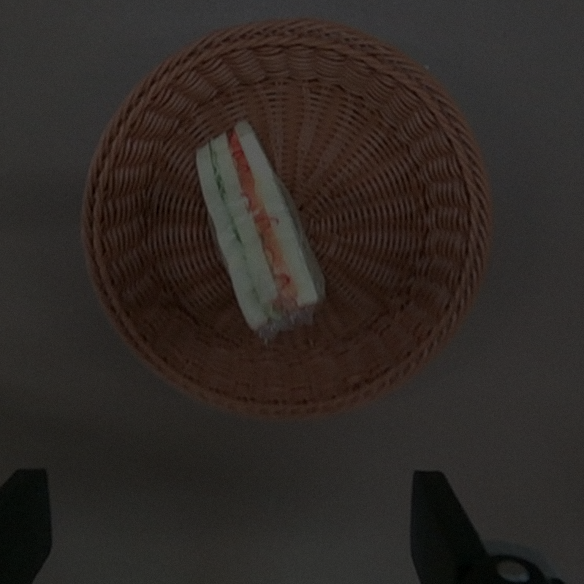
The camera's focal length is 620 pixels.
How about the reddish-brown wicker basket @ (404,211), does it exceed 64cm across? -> no
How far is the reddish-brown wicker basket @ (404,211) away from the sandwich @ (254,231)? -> approx 14.2cm
